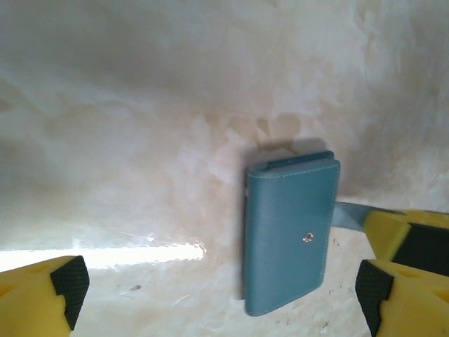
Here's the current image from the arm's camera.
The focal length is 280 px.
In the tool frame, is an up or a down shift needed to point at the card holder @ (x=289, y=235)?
down

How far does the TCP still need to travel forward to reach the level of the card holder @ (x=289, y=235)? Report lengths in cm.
~7.5 cm

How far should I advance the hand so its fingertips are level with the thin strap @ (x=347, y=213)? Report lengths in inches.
~4.1 in

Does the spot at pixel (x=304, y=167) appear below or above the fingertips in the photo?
above

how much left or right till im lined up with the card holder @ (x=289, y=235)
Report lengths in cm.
4.4 cm right

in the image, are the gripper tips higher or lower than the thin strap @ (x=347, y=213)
lower

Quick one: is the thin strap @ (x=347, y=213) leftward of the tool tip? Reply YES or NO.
NO

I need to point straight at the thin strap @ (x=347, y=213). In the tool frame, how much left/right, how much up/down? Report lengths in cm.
9.5 cm right and 4.9 cm down

